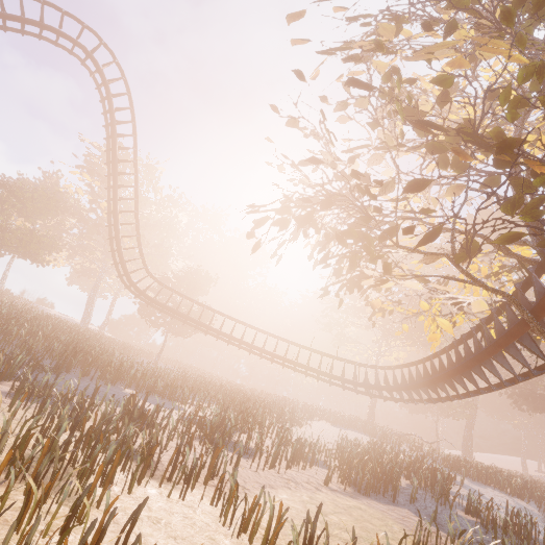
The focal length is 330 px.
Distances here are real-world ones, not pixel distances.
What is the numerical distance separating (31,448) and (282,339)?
18.4m

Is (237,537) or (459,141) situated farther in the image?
(459,141)

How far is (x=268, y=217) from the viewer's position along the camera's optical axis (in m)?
9.94

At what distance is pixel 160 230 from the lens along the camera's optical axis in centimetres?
4626

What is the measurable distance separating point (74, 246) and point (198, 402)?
36.6 metres

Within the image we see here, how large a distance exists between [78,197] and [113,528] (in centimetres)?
5434

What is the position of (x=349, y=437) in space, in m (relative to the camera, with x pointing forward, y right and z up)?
(28.93, 6.90, -14.58)

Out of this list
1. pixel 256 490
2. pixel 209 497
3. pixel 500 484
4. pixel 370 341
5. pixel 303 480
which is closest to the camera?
pixel 209 497

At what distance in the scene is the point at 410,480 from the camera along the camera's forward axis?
1717cm

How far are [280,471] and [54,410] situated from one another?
7647 millimetres

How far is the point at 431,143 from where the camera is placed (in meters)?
7.15

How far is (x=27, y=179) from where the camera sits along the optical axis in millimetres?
50607

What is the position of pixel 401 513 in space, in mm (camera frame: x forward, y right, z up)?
(11532, 4646, -8615)

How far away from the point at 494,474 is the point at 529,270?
1129 inches

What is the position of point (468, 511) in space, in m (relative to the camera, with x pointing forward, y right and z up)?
(13.94, 8.61, -10.46)

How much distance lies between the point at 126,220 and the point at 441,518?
43.4 meters

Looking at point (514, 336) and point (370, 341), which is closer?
point (514, 336)

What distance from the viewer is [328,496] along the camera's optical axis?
11.0 meters

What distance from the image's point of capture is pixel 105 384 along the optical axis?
17.8m

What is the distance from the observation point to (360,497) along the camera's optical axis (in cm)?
1184

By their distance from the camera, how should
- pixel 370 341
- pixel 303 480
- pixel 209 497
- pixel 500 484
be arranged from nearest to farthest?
pixel 209 497 < pixel 303 480 < pixel 500 484 < pixel 370 341

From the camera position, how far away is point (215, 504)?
805 cm
